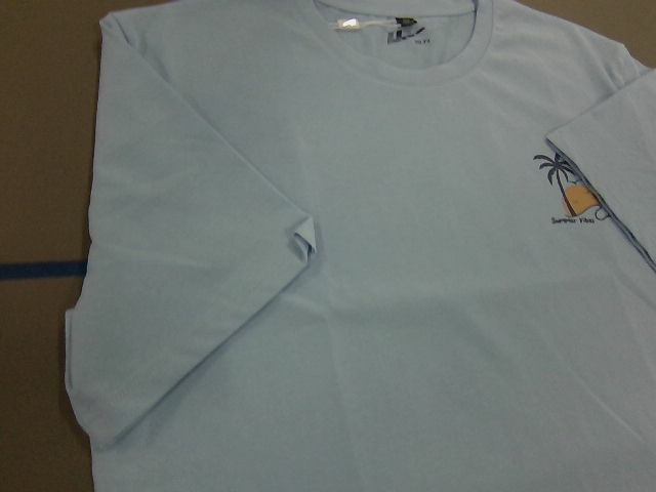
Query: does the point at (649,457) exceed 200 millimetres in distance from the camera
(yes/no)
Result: Yes
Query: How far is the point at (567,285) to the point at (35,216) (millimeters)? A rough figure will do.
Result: Approximately 365 millimetres
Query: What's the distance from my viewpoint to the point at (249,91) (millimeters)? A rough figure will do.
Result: Approximately 347 millimetres
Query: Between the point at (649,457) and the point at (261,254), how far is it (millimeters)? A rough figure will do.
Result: Approximately 303 millimetres
